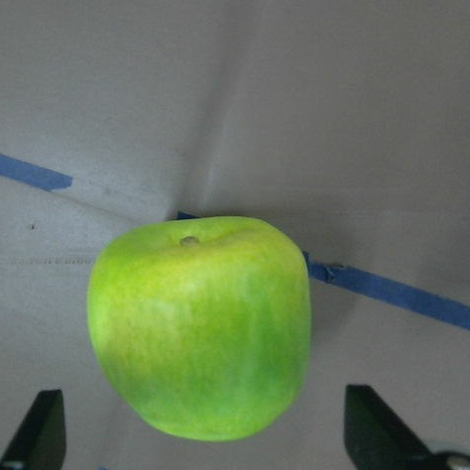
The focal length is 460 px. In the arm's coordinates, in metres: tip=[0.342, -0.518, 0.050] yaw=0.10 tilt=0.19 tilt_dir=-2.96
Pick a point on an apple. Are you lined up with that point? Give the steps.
Apple: at (199, 326)
Spot straight below the gripper: (201, 398)
Error right in the picture ~ 0.002 m
Error up in the picture ~ 0.032 m
Picture right, in the arm's axes = (cos(yaw), sin(yaw)) = (cos(0.10), sin(0.10)) = (0.995, 0.100)
Picture up, in the arm's axes = (-sin(yaw), cos(yaw)) = (-0.100, 0.995)
Move = error right * picture right + error up * picture up = 0.002 * (0.995, 0.100) + 0.032 * (-0.100, 0.995) = (-0.001, 0.032) m
Target = tip + move = (0.342, -0.518) + (-0.001, 0.032) = (0.341, -0.486) m
Distance to move = sqrt((-0.001)**2 + 0.032**2) = 0.032 m
Lined up (within 0.02 m)? 0.032 >= 0.02, so no
